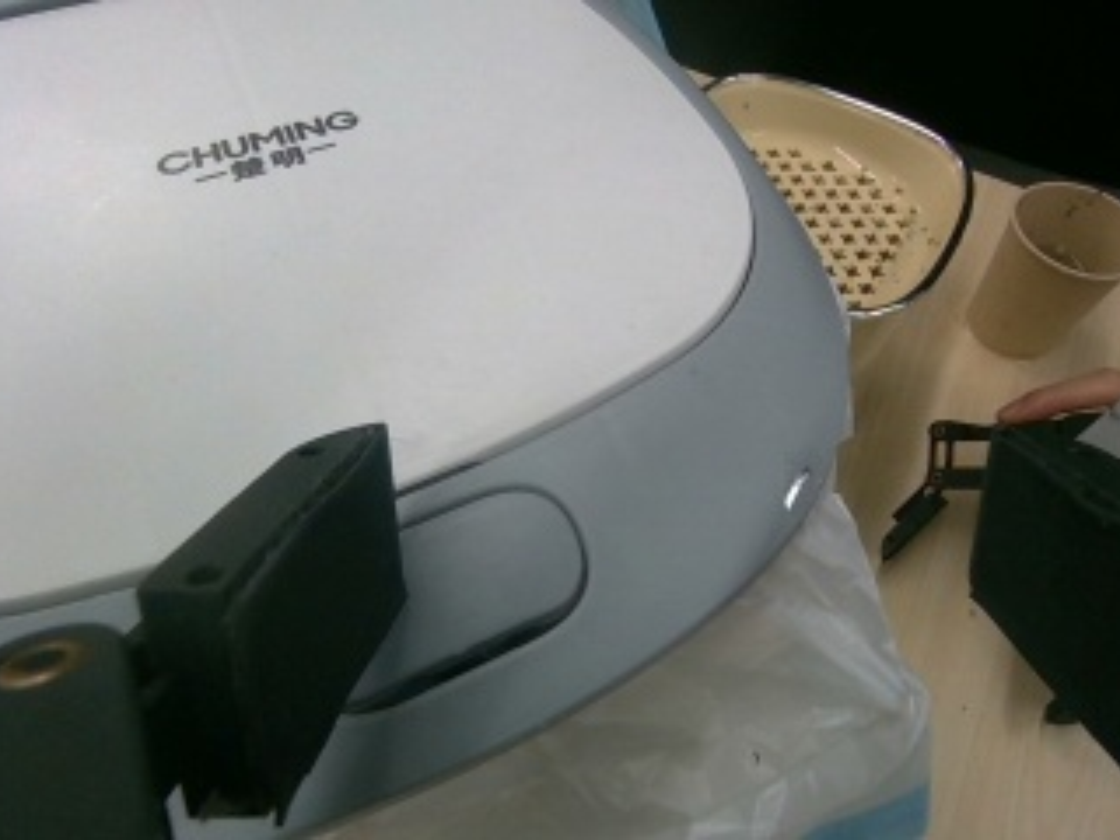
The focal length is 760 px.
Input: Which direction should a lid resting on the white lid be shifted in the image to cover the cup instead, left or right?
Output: Right
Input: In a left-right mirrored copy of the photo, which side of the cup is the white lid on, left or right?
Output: Right
